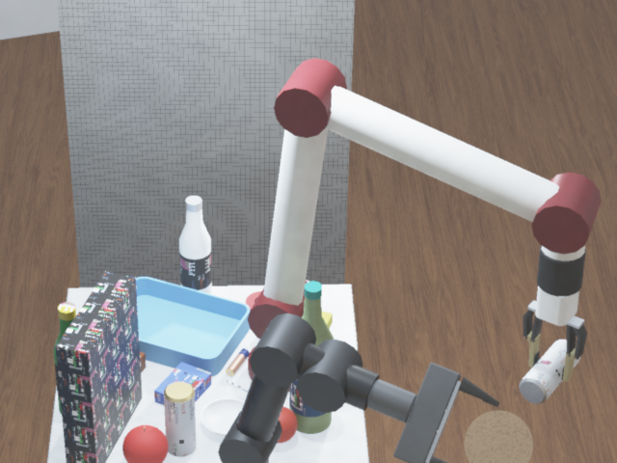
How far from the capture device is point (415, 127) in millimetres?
2732

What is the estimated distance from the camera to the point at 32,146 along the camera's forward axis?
5.39m

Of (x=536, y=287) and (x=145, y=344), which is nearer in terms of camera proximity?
(x=145, y=344)

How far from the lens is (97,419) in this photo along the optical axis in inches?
112.35

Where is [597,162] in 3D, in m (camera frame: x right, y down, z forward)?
(0.916, -0.219, 5.368)

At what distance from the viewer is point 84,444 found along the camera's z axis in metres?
2.87

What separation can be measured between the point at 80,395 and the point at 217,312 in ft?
1.69

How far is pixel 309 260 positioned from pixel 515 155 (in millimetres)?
1854

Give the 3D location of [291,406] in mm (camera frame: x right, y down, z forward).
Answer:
(-30, 309, 2994)

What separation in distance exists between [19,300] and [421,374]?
3.781 feet

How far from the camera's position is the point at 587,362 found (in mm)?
4573

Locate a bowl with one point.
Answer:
[221,415]

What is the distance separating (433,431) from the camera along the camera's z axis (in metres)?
2.57

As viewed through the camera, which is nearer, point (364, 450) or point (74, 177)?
point (364, 450)

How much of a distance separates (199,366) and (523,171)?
754 millimetres

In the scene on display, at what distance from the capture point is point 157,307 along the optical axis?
3.29m

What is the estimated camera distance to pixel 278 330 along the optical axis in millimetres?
2592
